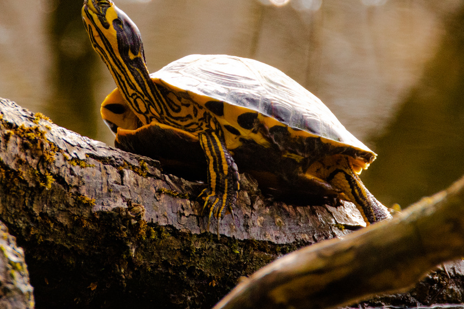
* **the turtle shell near (258, 94) to the spot at (60, 273) dist:** 21.2 cm
* **the turtle shell depth (from camera):** 99.1 cm
* **the spot at (29, 161) observed depth:** 89.3 cm
* **Euclidean the spot at (306, 121)–the spot at (131, 259):** 17.9 cm
* **depth to the spot at (60, 273):** 92.2 cm
